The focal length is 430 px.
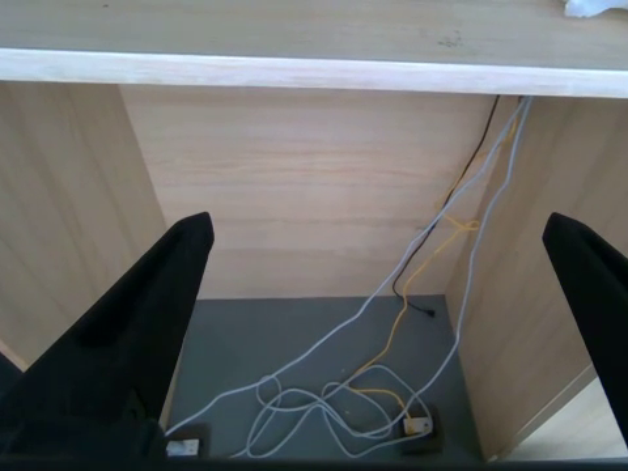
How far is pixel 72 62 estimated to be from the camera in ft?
0.757

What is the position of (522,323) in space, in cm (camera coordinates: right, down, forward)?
(40.5, 17.1, 81.6)

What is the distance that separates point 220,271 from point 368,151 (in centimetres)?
52.4

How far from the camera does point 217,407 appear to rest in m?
1.083

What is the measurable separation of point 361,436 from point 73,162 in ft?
2.708

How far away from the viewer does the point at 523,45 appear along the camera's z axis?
0.256 meters

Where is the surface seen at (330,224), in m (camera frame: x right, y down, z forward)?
(0.044, -0.025, 1.050)

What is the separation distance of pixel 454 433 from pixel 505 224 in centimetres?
52.7

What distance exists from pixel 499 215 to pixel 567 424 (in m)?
0.415

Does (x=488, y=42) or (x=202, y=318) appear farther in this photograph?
(x=202, y=318)

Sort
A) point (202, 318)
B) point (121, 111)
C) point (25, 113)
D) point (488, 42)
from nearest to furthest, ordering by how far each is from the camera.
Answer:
point (488, 42), point (25, 113), point (121, 111), point (202, 318)

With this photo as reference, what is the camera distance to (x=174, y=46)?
238 millimetres

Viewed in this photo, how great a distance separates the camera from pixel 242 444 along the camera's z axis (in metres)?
1.032

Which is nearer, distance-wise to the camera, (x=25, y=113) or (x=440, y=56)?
(x=440, y=56)

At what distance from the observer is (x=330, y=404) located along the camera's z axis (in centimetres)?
107.9

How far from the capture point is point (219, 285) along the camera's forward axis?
122.7 centimetres

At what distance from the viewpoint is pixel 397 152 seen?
2.945 ft

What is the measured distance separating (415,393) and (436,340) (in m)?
0.159

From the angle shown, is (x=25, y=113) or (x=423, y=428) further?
(x=423, y=428)

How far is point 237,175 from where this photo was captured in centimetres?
94.8

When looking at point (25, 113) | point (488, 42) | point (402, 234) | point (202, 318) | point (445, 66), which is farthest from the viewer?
point (202, 318)

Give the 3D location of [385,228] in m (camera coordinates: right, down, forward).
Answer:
(0.178, -0.016, 1.061)

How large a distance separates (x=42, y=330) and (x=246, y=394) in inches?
23.92
